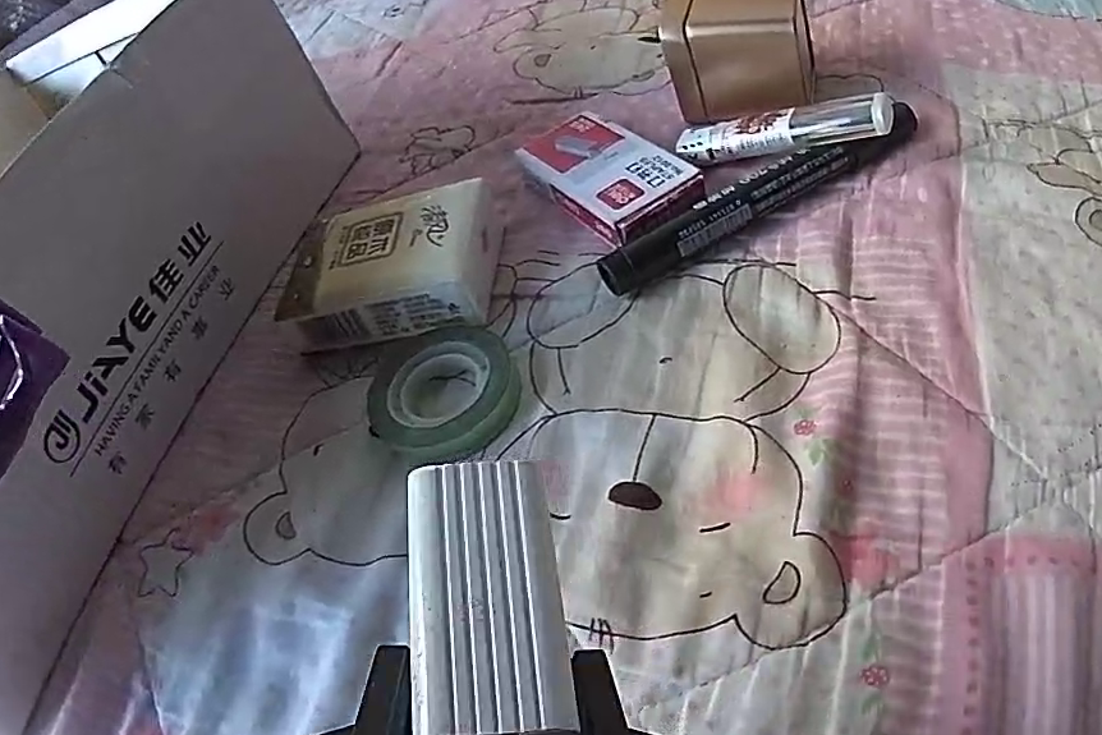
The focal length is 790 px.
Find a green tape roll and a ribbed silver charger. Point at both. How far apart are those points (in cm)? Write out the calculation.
Green tape roll: at (442, 395), depth ≈ 25.1 cm
Ribbed silver charger: at (481, 610), depth ≈ 10.6 cm
Difference in the image plane ≈ 4.5 cm
Depth difference = 25.1 − 10.6 = 14.5 cm
Straight-line distance = √(difference in the image plane² + depth difference²) = √(4.5² + 14.5²) = 15.2 cm
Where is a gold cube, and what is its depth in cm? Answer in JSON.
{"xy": [730, 42], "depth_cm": 24.5}
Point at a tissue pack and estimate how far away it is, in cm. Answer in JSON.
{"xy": [405, 267], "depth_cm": 25.5}
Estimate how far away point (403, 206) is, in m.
0.274
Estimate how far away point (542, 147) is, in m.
0.281
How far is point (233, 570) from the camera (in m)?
0.243
